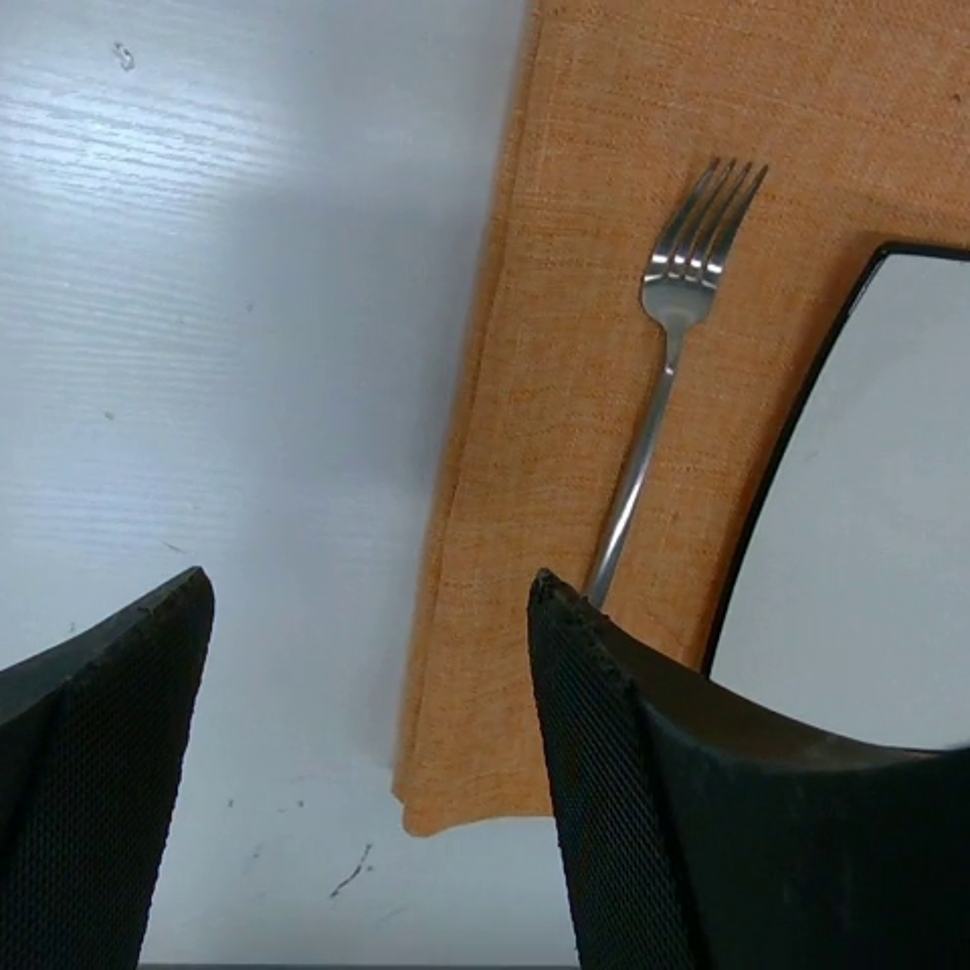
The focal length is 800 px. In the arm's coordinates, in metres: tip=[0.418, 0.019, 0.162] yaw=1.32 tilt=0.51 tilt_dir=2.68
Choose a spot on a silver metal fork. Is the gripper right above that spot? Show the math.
Silver metal fork: pixel (686, 267)
Where the gripper would land: (335, 386)
Offset right in the image ≈ 0.119 m
Offset up in the image ≈ 0.043 m
Image right, in the arm's axes = (cos(yaw), sin(yaw)) = (cos(1.32), sin(1.32)) = (0.248, 0.969)
Image up, in the arm's axes = (-sin(yaw), cos(yaw)) = (-0.969, 0.248)
Move = offset right × image right + offset up × image up = 0.119 × (0.248, 0.969) + 0.043 × (-0.969, 0.248) = (-0.012, 0.126) m
Target = tip + move = (0.418, 0.019) + (-0.012, 0.126) = (0.406, 0.145) m
Length of the move = √((-0.012)² + 0.126²) = 0.127 m
Lined up (within 0.02 m)? 0.127 ≥ 0.02, so no
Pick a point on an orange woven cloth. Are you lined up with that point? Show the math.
Orange woven cloth: pixel (892, 116)
Where the gripper would land: (335, 386)
Offset right in the image ≈ 0.179 m
Offset up in the image ≈ 0.090 m
Image right, in the arm's axes = (cos(yaw), sin(yaw)) = (cos(1.32), sin(1.32)) = (0.248, 0.969)
Image up, in the arm's axes = (-sin(yaw), cos(yaw)) = (-0.969, 0.248)
Move = offset right × image right + offset up × image up = 0.179 × (0.248, 0.969) + 0.090 × (-0.969, 0.248) = (-0.043, 0.196) m
Target = tip + move = (0.418, 0.019) + (-0.043, 0.196) = (0.375, 0.215) m
Length of the move = √((-0.043)² + 0.196²) = 0.201 m
Lined up (within 0.02 m)? 0.201 ≥ 0.02, so no
